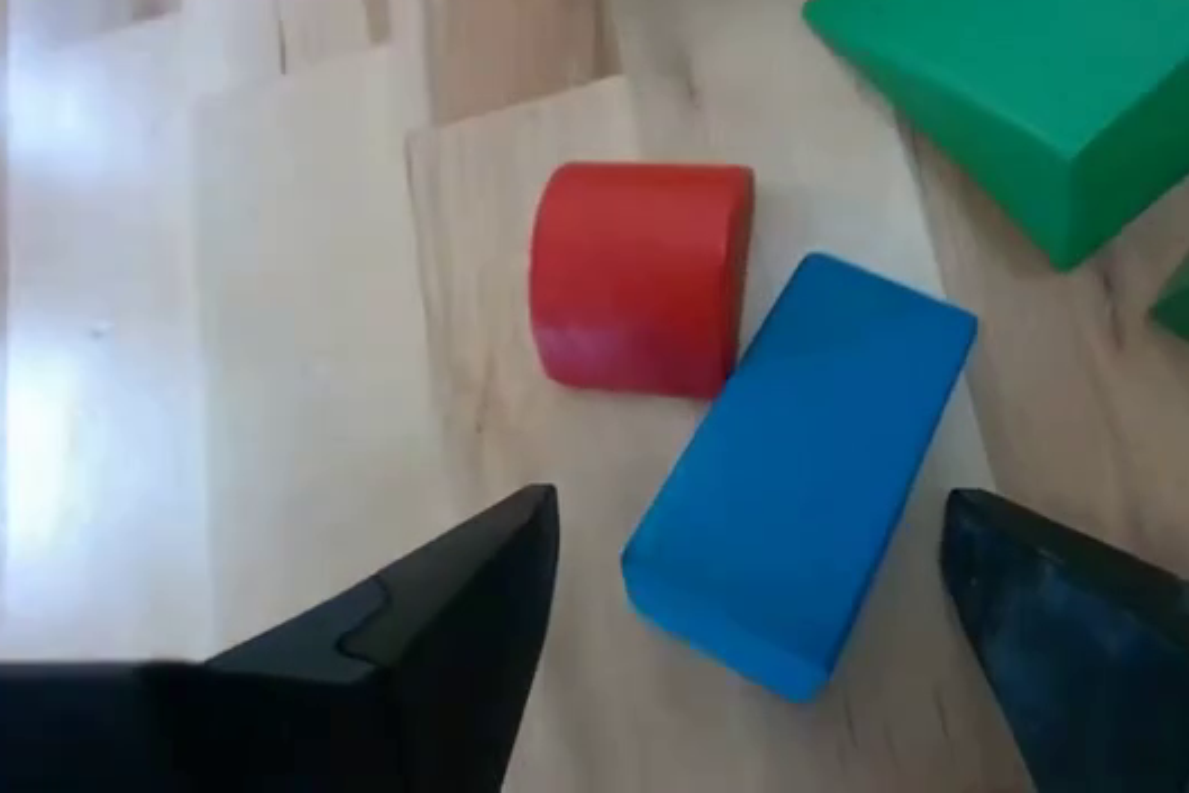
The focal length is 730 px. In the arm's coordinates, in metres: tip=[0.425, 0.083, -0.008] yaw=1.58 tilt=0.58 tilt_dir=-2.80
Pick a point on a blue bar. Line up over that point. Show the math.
Blue bar: at (803, 499)
Going straight down, the gripper lands at: (761, 522)
Gap right in the picture ≈ 0.007 m
Gap up in the picture ≈ 0.003 m
Picture right, in the arm's axes = (cos(yaw), sin(yaw)) = (cos(1.58), sin(1.58)) = (-0.009, 1.000)
Picture up, in the arm's axes = (-sin(yaw), cos(yaw)) = (-1.000, -0.009)
Move = gap right × picture right + gap up × picture up = 0.007 × (-0.009, 1.000) + 0.003 × (-1.000, -0.009) = (-0.003, 0.007) m
Target = tip + move = (0.425, 0.083) + (-0.003, 0.007) = (0.422, 0.090) m
Length of the move = √((-0.003)² + 0.007²) = 0.008 m
Lined up to begin with (within 0.02 m)? 0.008 < 0.02, so yes
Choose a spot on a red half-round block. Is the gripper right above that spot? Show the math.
Red half-round block: at (639, 279)
Going straight down, the gripper lands at: (761, 522)
Gap right in the picture ≈ -0.015 m
Gap up in the picture ≈ 0.034 m
Picture right, in the arm's axes = (cos(yaw), sin(yaw)) = (cos(1.58), sin(1.58)) = (-0.009, 1.000)
Picture up, in the arm's axes = (-sin(yaw), cos(yaw)) = (-1.000, -0.009)
Move = gap right × picture right + gap up × picture up = -0.015 × (-0.009, 1.000) + 0.034 × (-1.000, -0.009) = (-0.034, -0.015) m
Target = tip + move = (0.425, 0.083) + (-0.034, -0.015) = (0.391, 0.068) m
Length of the move = √((-0.034)² + (-0.015)²) = 0.037 m
Lined up (within 0.02 m)? 0.037 ≥ 0.02, so no
